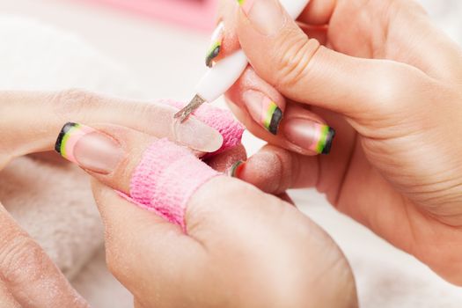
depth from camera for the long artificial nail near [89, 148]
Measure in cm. 30 cm
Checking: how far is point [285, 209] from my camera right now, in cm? 27 cm
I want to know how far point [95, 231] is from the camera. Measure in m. 0.38 m
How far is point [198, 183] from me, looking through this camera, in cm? 28 cm
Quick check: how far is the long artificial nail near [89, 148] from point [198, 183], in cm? 5 cm
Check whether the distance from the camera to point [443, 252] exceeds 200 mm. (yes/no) yes
